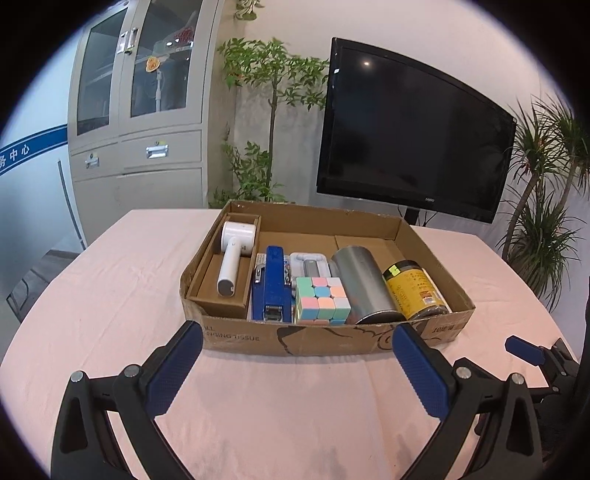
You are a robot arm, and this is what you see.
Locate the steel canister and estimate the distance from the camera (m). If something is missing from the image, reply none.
[363, 284], 0.29 meters
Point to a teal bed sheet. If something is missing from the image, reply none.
none
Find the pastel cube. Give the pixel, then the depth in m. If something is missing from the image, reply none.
[322, 301], 0.25 meters
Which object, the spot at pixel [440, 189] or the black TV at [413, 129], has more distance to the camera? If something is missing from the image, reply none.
The spot at pixel [440, 189]
